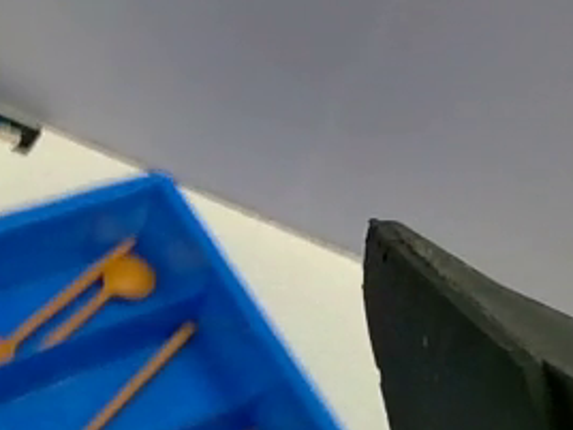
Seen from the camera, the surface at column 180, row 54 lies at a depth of twenty-five inches.
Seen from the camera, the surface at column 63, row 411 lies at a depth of twenty-two inches.
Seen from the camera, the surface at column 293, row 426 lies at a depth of twenty-two inches.
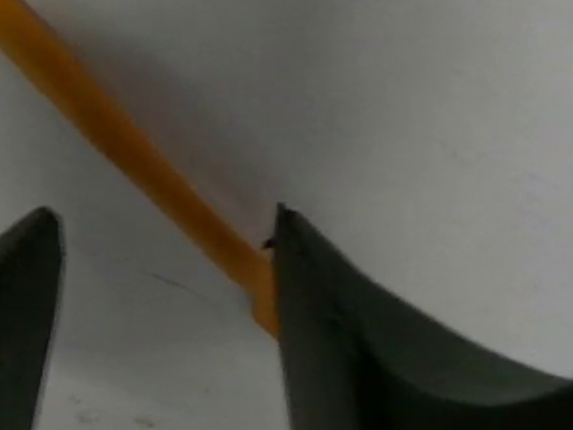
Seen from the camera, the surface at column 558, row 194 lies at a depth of six inches.
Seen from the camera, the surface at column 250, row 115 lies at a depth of six inches.
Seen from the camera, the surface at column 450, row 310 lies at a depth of seven inches.
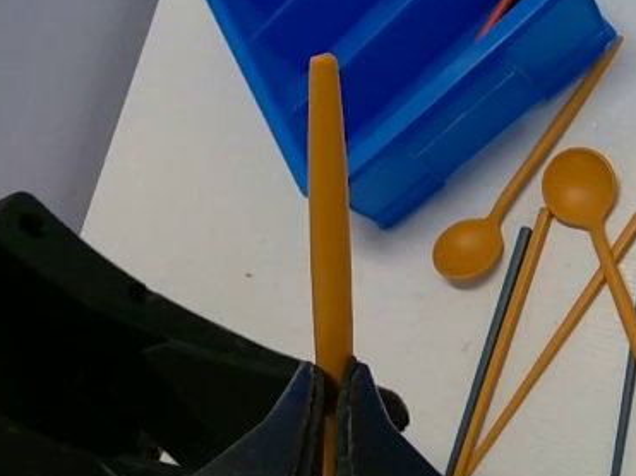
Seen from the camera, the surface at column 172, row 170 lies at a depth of twenty-five inches.
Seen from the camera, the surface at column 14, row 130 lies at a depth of twenty-seven inches.
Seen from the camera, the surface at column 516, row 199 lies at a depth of sixteen inches.
